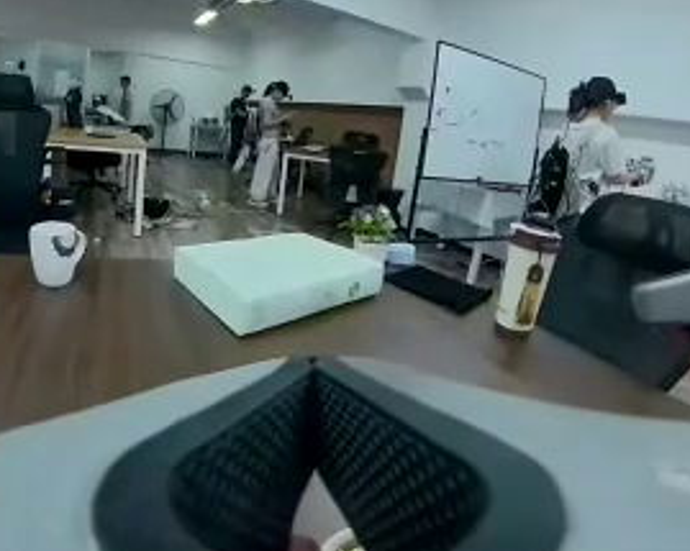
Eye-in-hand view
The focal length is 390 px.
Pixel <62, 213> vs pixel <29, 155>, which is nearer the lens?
I'd say pixel <29, 155>.

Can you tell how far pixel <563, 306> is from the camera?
I'd estimate 104 cm.

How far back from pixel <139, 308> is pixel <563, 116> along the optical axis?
Depth difference is 218 cm.

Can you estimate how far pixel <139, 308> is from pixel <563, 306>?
About 103 cm.

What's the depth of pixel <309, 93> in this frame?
That's 500 cm.

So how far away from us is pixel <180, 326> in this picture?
Estimated at 55 cm.

